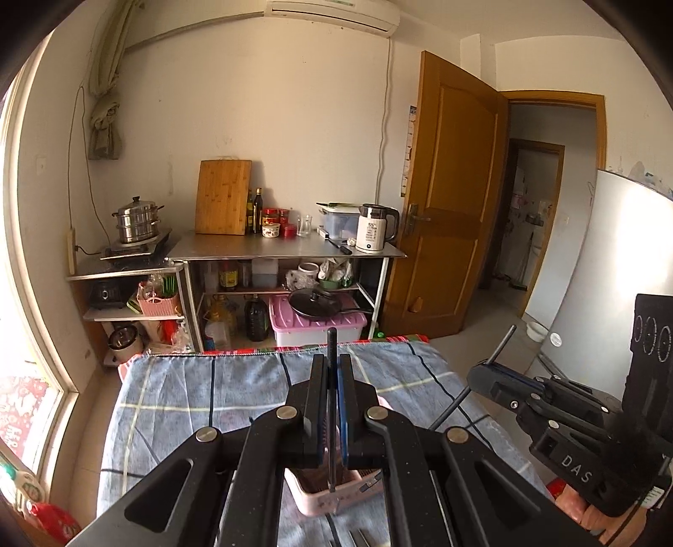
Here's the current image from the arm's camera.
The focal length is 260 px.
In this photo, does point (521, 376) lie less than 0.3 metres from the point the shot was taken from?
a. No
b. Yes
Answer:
b. Yes
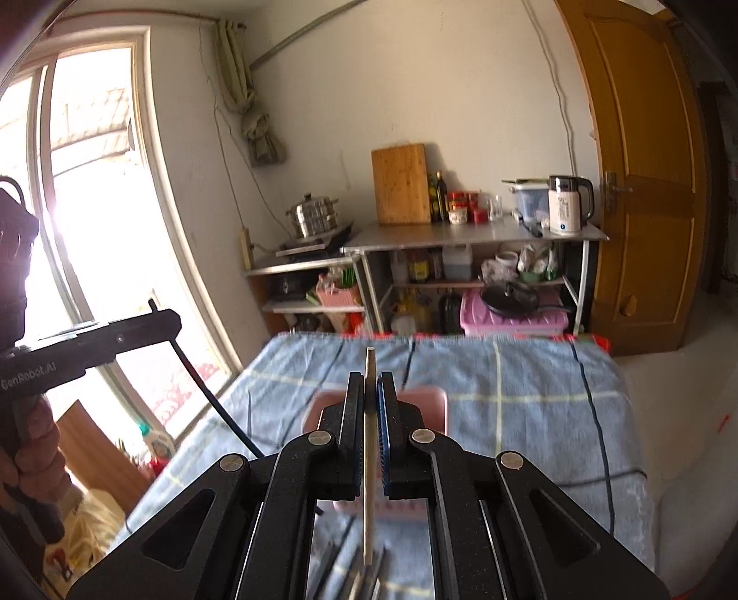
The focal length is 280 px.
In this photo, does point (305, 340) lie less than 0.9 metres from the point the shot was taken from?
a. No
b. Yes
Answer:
b. Yes
